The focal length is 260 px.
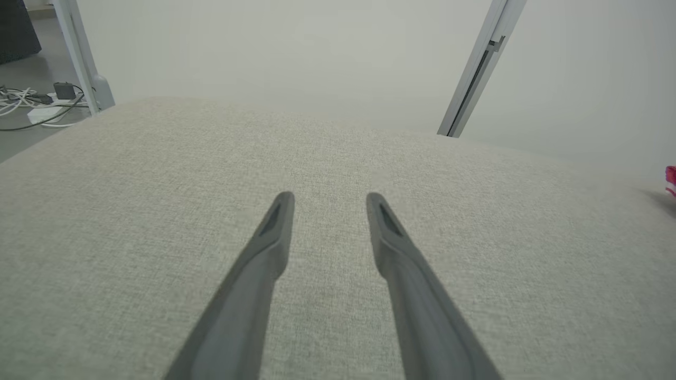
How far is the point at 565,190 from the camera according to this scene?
315 millimetres

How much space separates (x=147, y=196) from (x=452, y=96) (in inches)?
26.92

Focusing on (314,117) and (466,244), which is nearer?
(466,244)

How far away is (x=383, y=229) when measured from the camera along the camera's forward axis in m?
0.09

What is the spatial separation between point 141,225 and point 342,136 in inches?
9.46

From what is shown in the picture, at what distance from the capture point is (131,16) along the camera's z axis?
609 millimetres

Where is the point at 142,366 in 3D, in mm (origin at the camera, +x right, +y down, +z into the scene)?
(-96, 91, 121)

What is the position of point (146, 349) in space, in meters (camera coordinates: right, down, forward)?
(-0.098, 0.086, 0.126)

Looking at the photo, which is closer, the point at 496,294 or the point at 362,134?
the point at 496,294

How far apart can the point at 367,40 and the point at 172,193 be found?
0.56 metres

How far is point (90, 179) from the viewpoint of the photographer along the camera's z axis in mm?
216

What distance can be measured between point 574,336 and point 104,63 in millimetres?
1061

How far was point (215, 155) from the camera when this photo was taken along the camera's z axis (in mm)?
266

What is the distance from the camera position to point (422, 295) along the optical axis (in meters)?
0.07

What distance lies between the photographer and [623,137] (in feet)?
2.18

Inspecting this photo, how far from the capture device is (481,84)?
0.64 meters

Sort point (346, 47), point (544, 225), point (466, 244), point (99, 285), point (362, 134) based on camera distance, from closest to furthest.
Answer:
1. point (99, 285)
2. point (466, 244)
3. point (544, 225)
4. point (362, 134)
5. point (346, 47)

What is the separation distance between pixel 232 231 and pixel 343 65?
562 mm

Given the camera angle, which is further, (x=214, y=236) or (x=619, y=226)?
(x=619, y=226)

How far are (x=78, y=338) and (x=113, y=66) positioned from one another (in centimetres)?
85.3

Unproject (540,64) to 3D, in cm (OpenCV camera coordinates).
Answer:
(48.1, -28.0, 59.1)

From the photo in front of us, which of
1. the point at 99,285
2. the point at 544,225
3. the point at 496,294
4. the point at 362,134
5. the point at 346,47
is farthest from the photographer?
the point at 346,47

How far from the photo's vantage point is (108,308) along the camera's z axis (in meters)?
0.14
